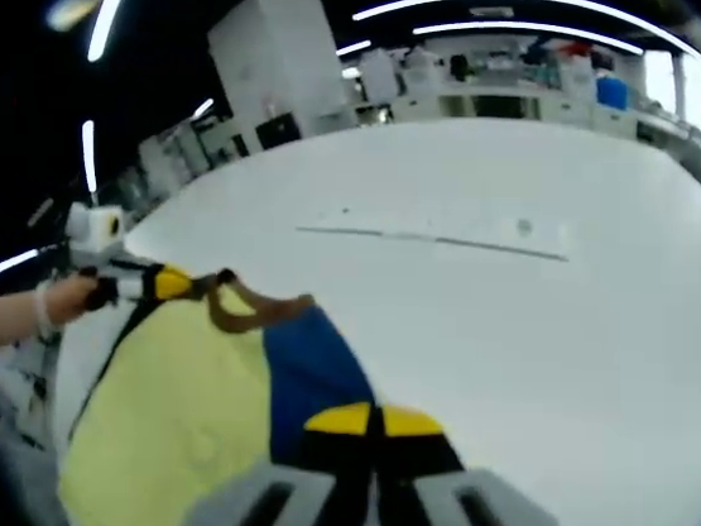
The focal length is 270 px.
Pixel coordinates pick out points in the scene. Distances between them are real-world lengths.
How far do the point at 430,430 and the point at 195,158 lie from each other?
6245 millimetres

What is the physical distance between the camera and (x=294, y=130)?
2.27 m

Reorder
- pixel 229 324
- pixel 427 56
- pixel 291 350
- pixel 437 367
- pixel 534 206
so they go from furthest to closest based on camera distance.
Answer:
pixel 427 56 > pixel 534 206 > pixel 229 324 > pixel 291 350 > pixel 437 367

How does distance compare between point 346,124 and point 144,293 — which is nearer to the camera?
point 144,293

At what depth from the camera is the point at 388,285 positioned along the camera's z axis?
0.664 feet

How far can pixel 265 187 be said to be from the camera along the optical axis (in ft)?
1.83

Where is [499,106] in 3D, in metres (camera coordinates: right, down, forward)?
(1.519, -1.687, 2.123)

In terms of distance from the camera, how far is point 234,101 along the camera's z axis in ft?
7.61

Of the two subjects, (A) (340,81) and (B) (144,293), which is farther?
(A) (340,81)

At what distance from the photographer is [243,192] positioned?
0.60 m

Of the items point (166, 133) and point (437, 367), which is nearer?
point (437, 367)

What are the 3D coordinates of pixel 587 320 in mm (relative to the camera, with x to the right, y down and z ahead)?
(153, 35, 118)

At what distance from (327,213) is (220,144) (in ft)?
18.44

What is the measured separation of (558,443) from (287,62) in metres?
2.80

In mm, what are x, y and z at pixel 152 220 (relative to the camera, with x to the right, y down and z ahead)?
(-954, -218, 1004)

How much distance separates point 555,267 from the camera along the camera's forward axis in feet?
0.53

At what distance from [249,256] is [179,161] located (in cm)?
591.3

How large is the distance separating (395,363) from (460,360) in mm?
38

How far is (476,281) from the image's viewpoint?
0.583 feet

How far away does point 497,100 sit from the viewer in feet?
6.86

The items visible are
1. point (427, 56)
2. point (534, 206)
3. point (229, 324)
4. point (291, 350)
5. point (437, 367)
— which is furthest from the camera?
point (427, 56)

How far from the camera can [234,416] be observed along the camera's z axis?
5.36 inches

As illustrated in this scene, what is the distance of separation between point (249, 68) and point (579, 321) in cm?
297.0
